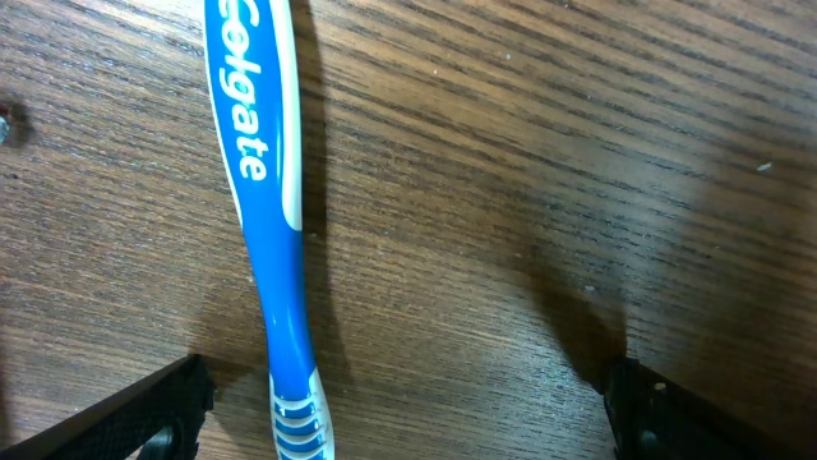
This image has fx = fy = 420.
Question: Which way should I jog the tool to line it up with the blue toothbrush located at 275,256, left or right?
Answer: Hmm, left.

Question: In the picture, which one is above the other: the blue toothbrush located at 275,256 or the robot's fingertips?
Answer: The blue toothbrush located at 275,256 appears above the robot's fingertips in the picture.

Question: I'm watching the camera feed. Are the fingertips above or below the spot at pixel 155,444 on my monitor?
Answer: In the image, the fingertips are above the spot at pixel 155,444.

